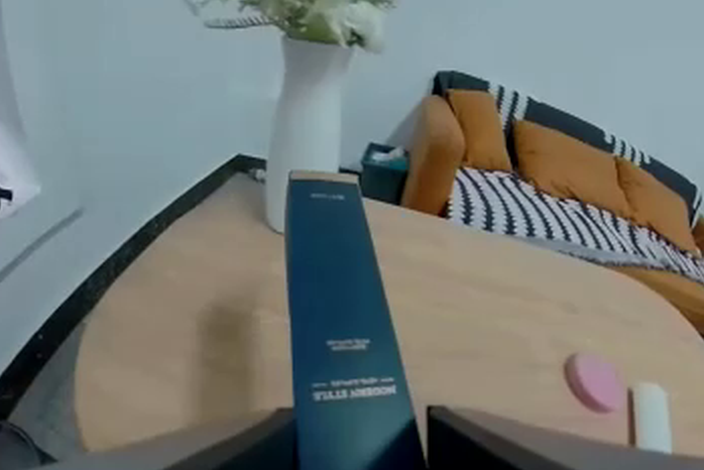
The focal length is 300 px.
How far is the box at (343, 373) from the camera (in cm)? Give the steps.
True size ≈ 3.9 cm
Opposite edges: (292, 380), (402, 366)
Size in pixels = sqrt((402 - 292)^2 + (380 - 366)^2) = 111 px
Distance from the camera = focal length * true size / size in pixels = 300 * 3.9 / 111 = 10.5 cm
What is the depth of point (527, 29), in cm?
96.4
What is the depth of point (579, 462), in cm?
4.7
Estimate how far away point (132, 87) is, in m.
0.635
